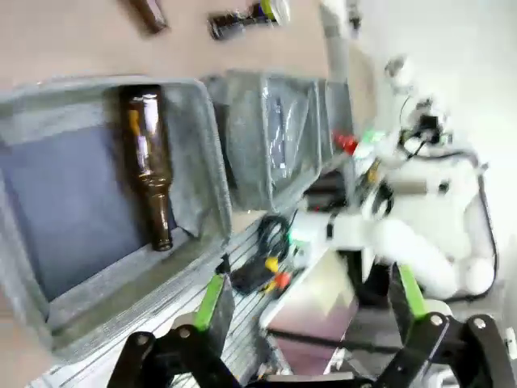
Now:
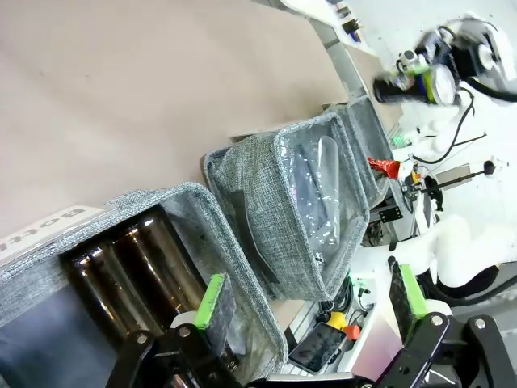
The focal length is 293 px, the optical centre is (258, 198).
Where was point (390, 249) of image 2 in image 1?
[330, 217]
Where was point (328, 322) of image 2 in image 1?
[262, 264]
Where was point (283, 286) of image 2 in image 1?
[239, 192]
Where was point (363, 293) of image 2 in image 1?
[297, 254]
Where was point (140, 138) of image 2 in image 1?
[163, 45]
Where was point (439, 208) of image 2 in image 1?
[386, 211]
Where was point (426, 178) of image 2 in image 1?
[382, 183]
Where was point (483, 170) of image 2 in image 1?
[436, 192]
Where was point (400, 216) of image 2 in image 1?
[346, 202]
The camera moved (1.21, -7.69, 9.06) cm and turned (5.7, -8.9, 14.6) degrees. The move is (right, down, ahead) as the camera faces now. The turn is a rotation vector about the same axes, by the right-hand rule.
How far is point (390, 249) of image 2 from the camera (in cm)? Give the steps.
In image 1: (330, 217)
Lens distortion: too large to triangulate
Depth ~ 81.1 cm
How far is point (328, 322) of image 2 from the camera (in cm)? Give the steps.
In image 1: (262, 264)
Lens distortion: too large to triangulate
Depth ~ 69.2 cm
